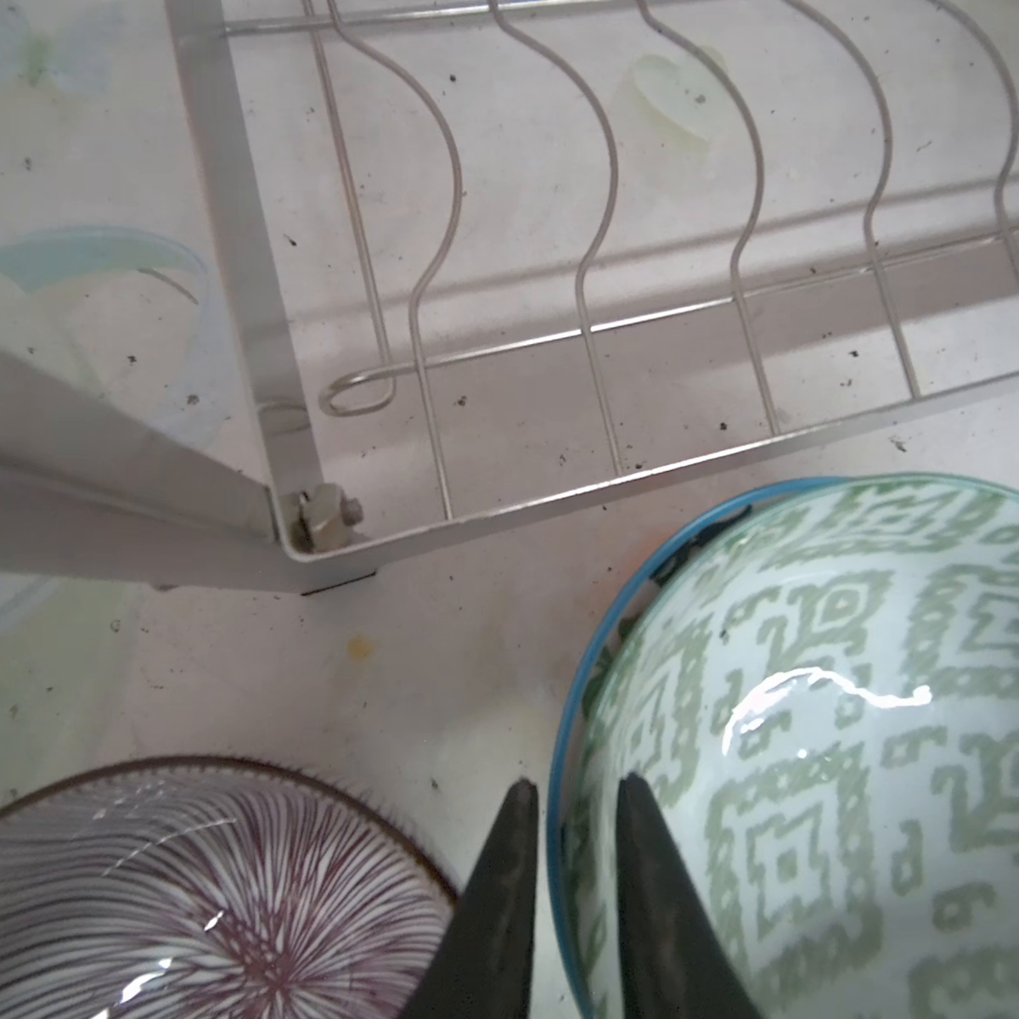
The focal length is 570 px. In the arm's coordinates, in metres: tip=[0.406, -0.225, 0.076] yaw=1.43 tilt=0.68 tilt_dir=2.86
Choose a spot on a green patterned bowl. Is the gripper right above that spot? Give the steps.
Green patterned bowl: at (933, 750)
Going straight down, the gripper lands at: (575, 822)
Offset right in the picture ≈ 0.090 m
Offset up in the picture ≈ 0.002 m
Picture right, in the arm's axes = (cos(yaw), sin(yaw)) = (cos(1.43), sin(1.43)) = (0.140, 0.990)
Picture up, in the arm's axes = (-sin(yaw), cos(yaw)) = (-0.990, 0.140)
Move = offset right × picture right + offset up × picture up = 0.090 × (0.140, 0.990) + 0.002 × (-0.990, 0.140) = (0.011, 0.089) m
Goal = tip + move = (0.406, -0.225) + (0.011, 0.089) = (0.417, -0.136) m
Distance to move = √(0.011² + 0.089²) = 0.090 m
Lined up (within 0.02 m)? 0.090 ≥ 0.02, so no
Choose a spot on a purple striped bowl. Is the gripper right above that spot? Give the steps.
Purple striped bowl: at (156, 890)
Going straight down, the gripper lands at: (575, 822)
Offset right in the picture ≈ -0.086 m
Offset up in the picture ≈ -0.023 m
Picture right, in the arm's axes = (cos(yaw), sin(yaw)) = (cos(1.43), sin(1.43)) = (0.140, 0.990)
Picture up, in the arm's axes = (-sin(yaw), cos(yaw)) = (-0.990, 0.140)
Move = offset right × picture right + offset up × picture up = -0.086 × (0.140, 0.990) + (-0.023) × (-0.990, 0.140) = (0.011, -0.088) m
Goal = tip + move = (0.406, -0.225) + (0.011, -0.088) = (0.417, -0.313) m
Distance to move = √(0.011² + (-0.088)²) = 0.089 m
Lined up (within 0.02 m)? 0.089 ≥ 0.02, so no
